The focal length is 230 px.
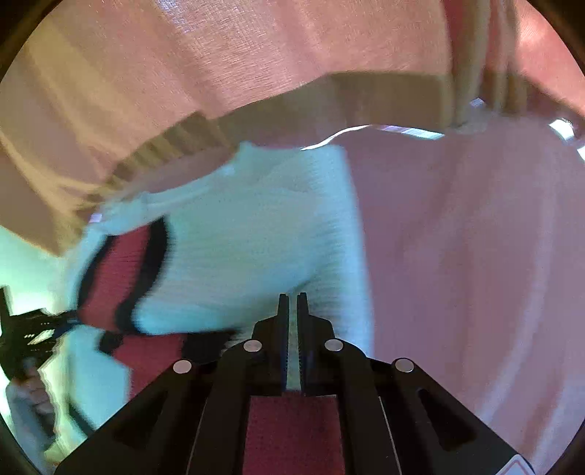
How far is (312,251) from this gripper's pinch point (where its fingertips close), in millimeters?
46

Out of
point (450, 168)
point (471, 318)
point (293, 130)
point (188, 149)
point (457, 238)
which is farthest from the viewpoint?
point (188, 149)

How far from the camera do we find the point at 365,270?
147 mm

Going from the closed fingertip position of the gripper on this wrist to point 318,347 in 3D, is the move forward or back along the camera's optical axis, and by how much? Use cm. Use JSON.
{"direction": "back", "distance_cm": 4.9}

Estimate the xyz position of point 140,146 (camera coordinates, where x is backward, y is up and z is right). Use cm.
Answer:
(-30.1, 17.1, -25.7)

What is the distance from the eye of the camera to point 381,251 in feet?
0.49

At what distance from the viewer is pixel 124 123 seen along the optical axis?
9.67 inches

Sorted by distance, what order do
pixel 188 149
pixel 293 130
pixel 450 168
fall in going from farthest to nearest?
pixel 188 149 > pixel 293 130 > pixel 450 168

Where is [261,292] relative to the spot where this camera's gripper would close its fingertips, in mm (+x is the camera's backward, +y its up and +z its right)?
(-26, 4, -21)

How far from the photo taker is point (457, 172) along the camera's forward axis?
5.96 inches

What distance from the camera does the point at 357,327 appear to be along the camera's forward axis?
0.13 meters

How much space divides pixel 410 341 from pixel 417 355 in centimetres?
1.1

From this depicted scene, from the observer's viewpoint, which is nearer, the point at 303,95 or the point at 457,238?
the point at 457,238

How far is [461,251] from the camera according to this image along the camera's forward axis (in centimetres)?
12.5

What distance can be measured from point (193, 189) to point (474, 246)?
0.29 meters

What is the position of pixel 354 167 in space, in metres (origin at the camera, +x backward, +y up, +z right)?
(-0.192, 0.071, 0.058)

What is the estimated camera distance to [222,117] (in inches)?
8.38

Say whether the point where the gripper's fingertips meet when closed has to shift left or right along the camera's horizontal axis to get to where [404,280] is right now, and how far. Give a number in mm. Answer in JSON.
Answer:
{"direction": "right", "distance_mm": 73}

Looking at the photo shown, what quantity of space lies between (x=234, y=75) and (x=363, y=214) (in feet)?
0.58

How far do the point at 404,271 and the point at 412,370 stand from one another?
0.09 meters

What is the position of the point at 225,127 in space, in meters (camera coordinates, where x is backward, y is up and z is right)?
(-0.227, 0.135, -0.074)

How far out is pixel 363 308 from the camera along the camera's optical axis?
5.23 inches

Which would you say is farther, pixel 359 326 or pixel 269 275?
pixel 269 275

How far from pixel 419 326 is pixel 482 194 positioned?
0.12m

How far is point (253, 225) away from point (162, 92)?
0.24 meters

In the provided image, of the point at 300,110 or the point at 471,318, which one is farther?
the point at 300,110

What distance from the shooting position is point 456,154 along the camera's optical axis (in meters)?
0.16
